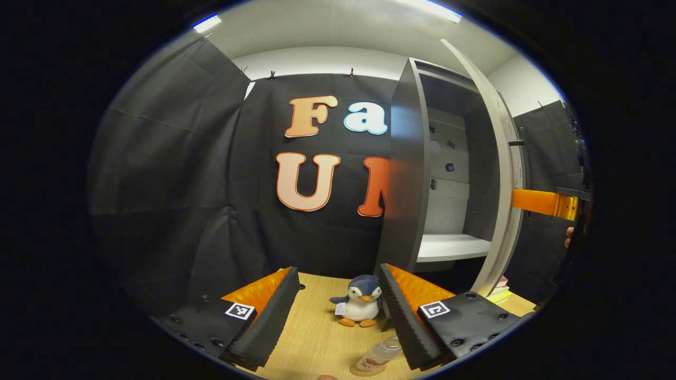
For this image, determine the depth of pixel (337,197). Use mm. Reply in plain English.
Pixel (337,197) has a depth from the camera of 791mm.
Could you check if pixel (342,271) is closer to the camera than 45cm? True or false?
False.
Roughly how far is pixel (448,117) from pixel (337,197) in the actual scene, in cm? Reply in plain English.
The vector from pixel (448,117) to pixel (337,197) has a length of 70.5cm.
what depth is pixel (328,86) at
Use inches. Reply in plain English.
Looking through the camera, pixel (328,86) is about 33.7in away.
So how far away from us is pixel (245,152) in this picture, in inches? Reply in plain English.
The distance between the lens and pixel (245,152) is 31.8in.
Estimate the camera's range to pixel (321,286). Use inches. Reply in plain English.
From the lens, pixel (321,286) is about 25.5in away.
